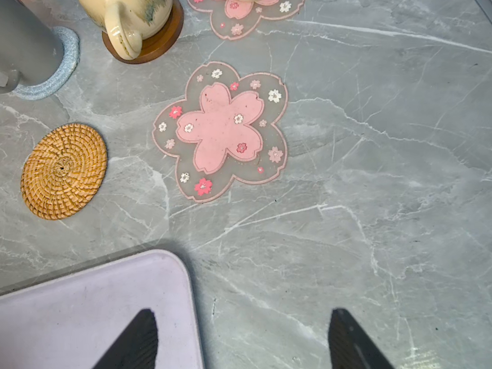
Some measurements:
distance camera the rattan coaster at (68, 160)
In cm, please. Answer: 35.0
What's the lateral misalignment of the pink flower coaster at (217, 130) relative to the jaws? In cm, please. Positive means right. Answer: -3.0
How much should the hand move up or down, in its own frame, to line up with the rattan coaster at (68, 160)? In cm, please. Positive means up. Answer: -7.6
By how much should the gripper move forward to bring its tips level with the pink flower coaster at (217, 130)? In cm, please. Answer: 24.2
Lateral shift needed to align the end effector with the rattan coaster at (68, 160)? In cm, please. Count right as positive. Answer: -20.5
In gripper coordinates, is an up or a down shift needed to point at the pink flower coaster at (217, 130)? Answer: down
